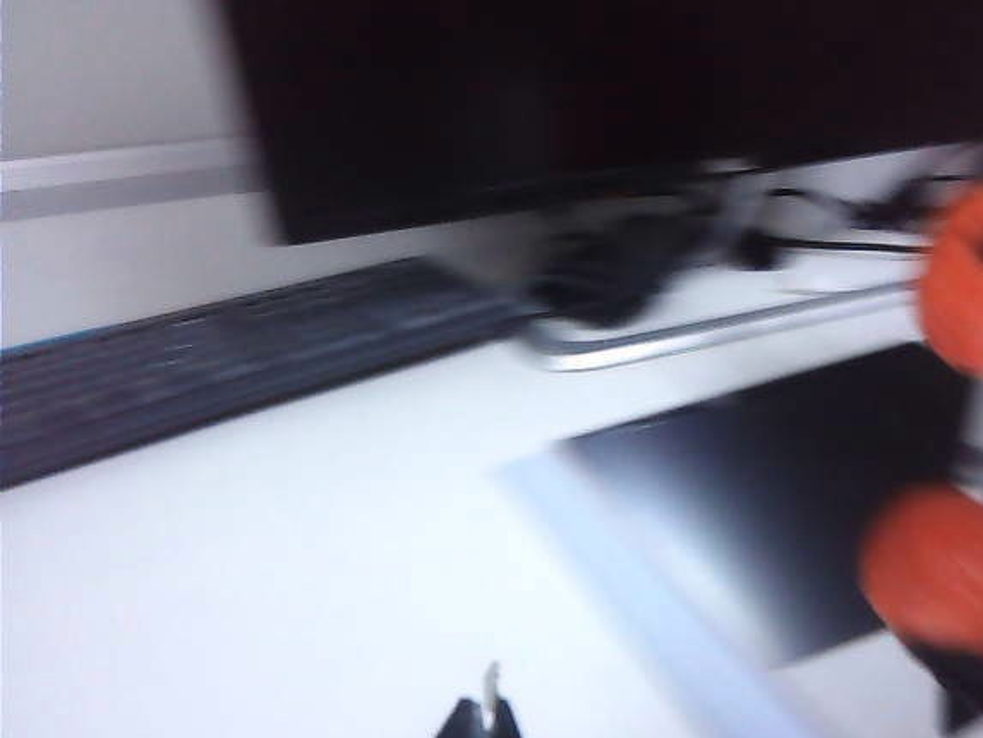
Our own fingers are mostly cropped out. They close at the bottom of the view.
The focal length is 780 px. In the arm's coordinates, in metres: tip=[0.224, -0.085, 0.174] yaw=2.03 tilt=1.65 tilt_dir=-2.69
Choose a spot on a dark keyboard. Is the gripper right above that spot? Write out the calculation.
Dark keyboard: pixel (90, 395)
Going straight down, the gripper lands: below the image
Error right in the image ≈ -0.223 m
Error up in the image ≈ 0.273 m
Image right, in the arm's axes = (cos(yaw), sin(yaw)) = (cos(2.03), sin(2.03)) = (-0.443, 0.896)
Image up, in the arm's axes = (-sin(yaw), cos(yaw)) = (-0.896, -0.443)
Move = error right × image right + error up × image up = -0.223 × (-0.443, 0.896) + 0.273 × (-0.896, -0.443) = (-0.146, -0.321) m
Goal = tip + move = (0.224, -0.085) + (-0.146, -0.321) = (0.078, -0.406) m
Length of the move = √((-0.146)² + (-0.321)²) = 0.353 m
Lined up (within 0.02 m)? 0.353 ≥ 0.02, so no
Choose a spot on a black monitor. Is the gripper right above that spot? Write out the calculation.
Black monitor: pixel (405, 112)
Going straight down, the gripper lands: below the image
Error right in the image ≈ -0.071 m
Error up in the image ≈ 0.349 m
Image right, in the arm's axes = (cos(yaw), sin(yaw)) = (cos(2.03), sin(2.03)) = (-0.443, 0.896)
Image up, in the arm's axes = (-sin(yaw), cos(yaw)) = (-0.896, -0.443)
Move = error right × image right + error up × image up = -0.071 × (-0.443, 0.896) + 0.349 × (-0.896, -0.443) = (-0.281, -0.218) m
Goal = tip + move = (0.224, -0.085) + (-0.281, -0.218) = (-0.057, -0.303) m
Length of the move = √((-0.281)² + (-0.218)²) = 0.356 m
Lined up (within 0.02 m)? 0.356 ≥ 0.02, so no
